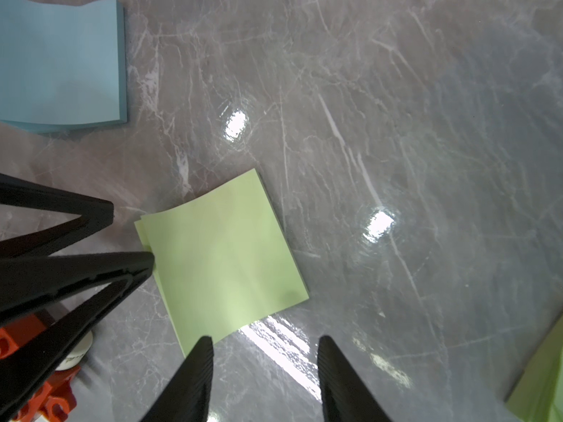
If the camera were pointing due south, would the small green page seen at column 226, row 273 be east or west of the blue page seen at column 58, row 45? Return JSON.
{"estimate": "west"}
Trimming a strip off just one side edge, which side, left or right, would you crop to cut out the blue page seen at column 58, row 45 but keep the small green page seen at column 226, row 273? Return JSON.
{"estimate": "left"}
